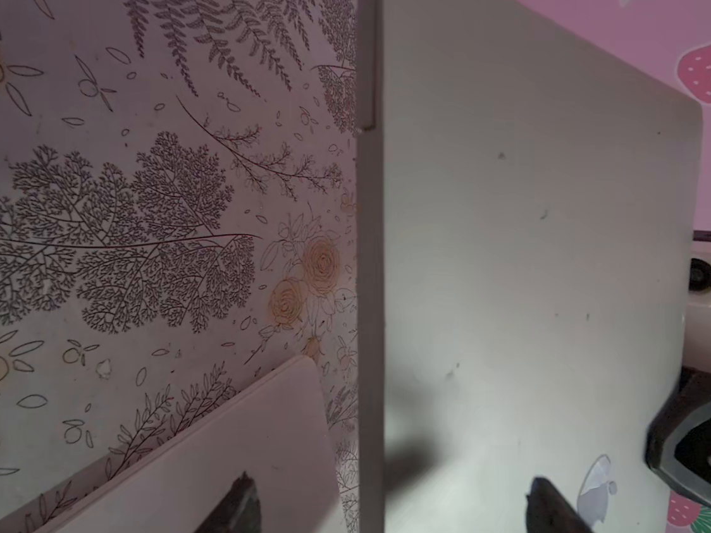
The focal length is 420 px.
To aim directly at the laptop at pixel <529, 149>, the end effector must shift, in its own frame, up.
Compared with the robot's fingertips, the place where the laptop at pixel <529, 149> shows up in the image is higher.
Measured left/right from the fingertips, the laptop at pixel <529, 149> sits 3 cm to the right.
